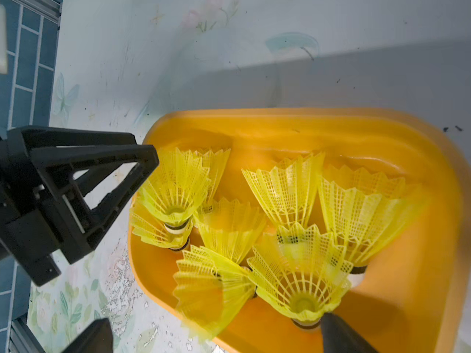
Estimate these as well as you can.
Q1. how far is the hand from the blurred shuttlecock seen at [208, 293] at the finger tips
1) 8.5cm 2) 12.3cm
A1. 2

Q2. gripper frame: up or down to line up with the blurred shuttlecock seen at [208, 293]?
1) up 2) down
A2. 2

